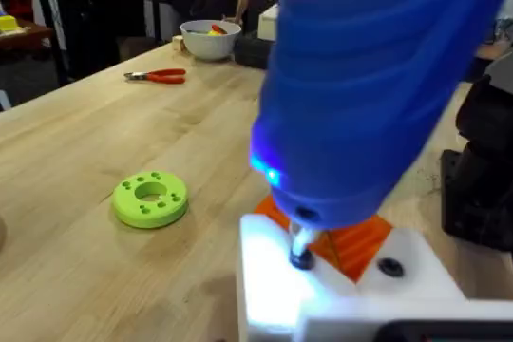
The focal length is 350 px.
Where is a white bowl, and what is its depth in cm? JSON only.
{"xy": [211, 47], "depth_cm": 82.6}
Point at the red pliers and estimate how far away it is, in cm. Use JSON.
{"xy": [162, 76], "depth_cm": 75.3}
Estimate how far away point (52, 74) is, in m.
3.220
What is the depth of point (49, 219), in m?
0.397
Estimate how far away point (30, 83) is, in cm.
303.4
